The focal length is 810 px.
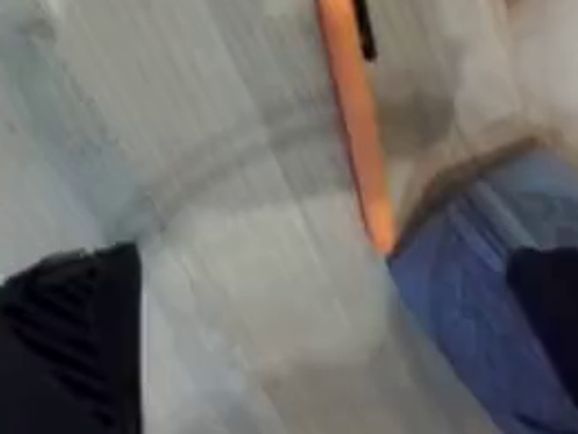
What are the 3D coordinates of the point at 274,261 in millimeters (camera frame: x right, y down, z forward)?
(-6, 17, 317)

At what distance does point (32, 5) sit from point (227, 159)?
0.287 ft

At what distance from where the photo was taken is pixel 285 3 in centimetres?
26.1

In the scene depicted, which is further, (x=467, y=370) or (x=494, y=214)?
(x=467, y=370)

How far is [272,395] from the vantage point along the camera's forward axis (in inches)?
14.10

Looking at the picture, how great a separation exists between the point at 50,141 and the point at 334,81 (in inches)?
3.86

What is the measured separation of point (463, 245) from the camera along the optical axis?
0.985 feet

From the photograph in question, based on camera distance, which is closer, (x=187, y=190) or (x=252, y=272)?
(x=187, y=190)

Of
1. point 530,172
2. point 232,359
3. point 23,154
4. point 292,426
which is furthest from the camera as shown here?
point 292,426

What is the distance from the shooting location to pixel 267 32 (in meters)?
0.26

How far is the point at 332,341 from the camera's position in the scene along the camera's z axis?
0.35m

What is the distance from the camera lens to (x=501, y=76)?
0.31 meters

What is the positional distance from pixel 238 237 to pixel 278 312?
0.145ft

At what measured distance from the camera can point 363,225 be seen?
0.32 meters

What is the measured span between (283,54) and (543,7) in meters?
0.09

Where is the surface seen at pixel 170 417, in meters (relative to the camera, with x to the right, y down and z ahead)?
(-0.051, 0.086, 0.344)

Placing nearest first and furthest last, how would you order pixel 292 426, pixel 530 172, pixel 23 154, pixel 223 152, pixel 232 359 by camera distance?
pixel 23 154
pixel 223 152
pixel 530 172
pixel 232 359
pixel 292 426

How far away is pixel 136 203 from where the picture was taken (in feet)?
0.92

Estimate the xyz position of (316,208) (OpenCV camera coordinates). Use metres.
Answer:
(0.010, -0.003, 0.310)

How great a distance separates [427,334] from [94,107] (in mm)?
189

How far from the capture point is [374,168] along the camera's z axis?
306 millimetres

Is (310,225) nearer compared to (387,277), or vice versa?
(310,225)

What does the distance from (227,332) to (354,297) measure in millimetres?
54
